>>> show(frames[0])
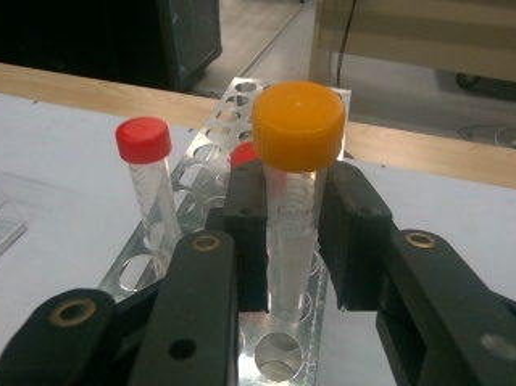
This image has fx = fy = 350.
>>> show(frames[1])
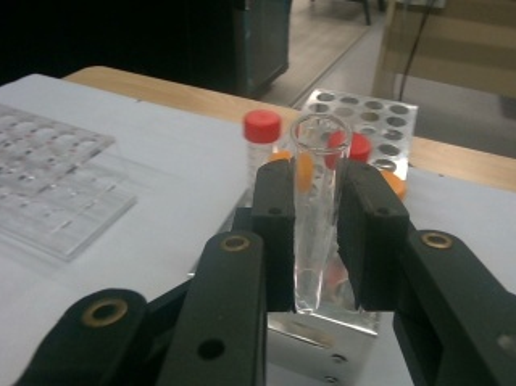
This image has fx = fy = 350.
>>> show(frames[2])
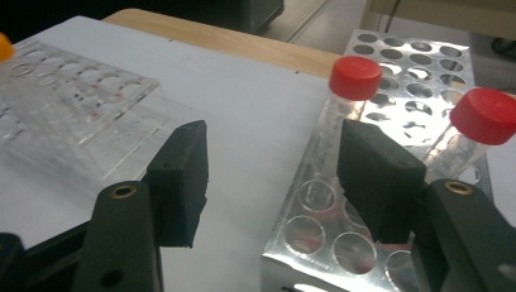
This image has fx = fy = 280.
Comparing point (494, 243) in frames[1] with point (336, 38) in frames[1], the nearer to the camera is point (494, 243) in frames[1].
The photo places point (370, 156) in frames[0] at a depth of 38.2 centimeters.
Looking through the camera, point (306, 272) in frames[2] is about 12.1 centimeters away.
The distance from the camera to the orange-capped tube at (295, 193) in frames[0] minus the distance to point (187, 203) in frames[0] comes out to -11.9 centimeters.
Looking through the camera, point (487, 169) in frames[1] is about 40.1 centimeters away.
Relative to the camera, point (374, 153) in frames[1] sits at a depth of 26.7 centimeters.
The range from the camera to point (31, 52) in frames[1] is 103.4 centimeters.
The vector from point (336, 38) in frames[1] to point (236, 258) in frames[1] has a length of 313.0 centimeters.
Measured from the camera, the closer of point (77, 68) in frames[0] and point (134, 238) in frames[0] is point (134, 238) in frames[0].
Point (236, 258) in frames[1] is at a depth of 7.0 centimeters.
